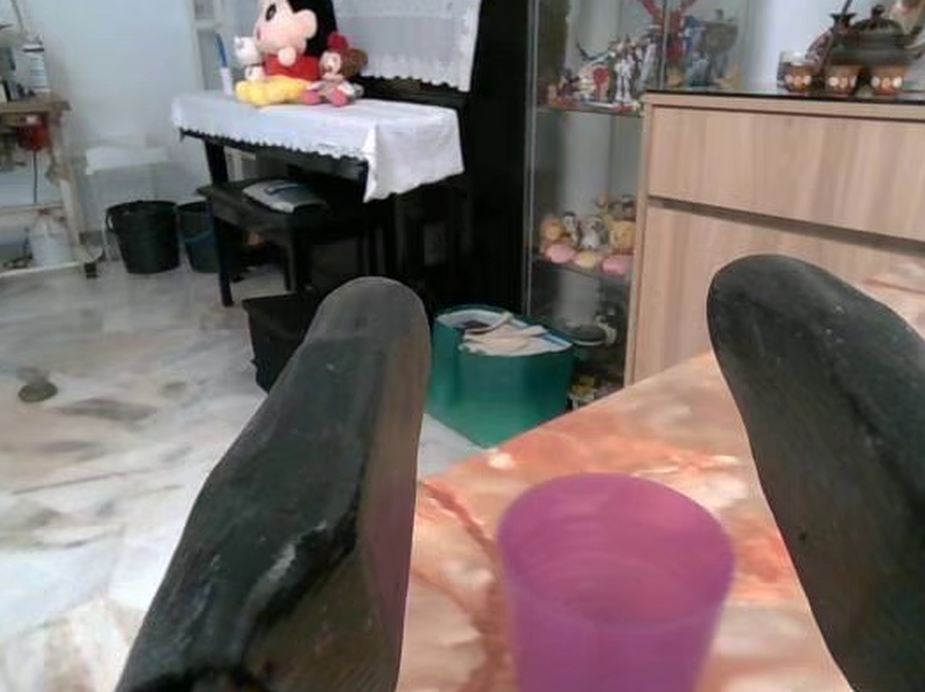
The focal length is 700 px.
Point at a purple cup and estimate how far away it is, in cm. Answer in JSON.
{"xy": [629, 532], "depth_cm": 23.5}
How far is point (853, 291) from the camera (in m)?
0.084
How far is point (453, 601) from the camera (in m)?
0.301
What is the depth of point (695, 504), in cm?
23.6
